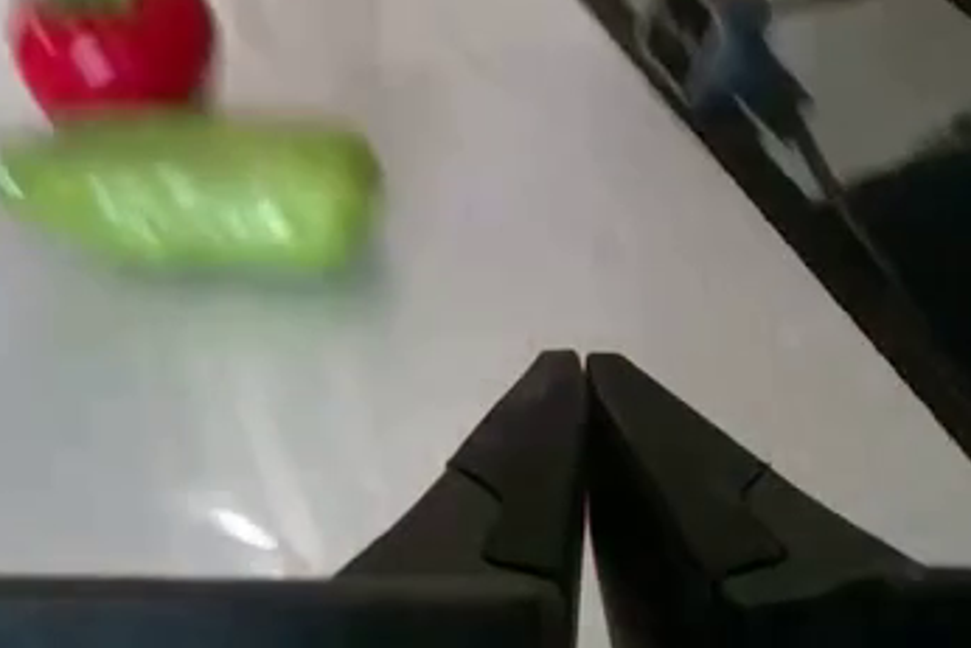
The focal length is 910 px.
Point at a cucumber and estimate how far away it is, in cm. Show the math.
Position in the image: (181, 192)
Opposite edges: (169, 268), (174, 117)
Span in pixels = sqrt((174 - 169)^2 + (268 - 117)^2) = 151 px
Real span: about 4.9 cm
Depth = focal length * real span / span in pixels = 910 * 4.9 / 151 = 29.5 cm
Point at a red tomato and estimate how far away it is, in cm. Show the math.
Position in the image: (113, 37)
Opposite edges: (15, 42), (211, 23)
Span in pixels = sqrt((211 - 15)^2 + (42 - 23)^2) = 197 px
Real span: about 6.3 cm
Depth = focal length * real span / span in pixels = 910 * 6.3 / 197 = 29.1 cm
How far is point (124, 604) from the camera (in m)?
0.035
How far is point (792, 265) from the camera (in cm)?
33.5
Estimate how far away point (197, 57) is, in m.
0.314
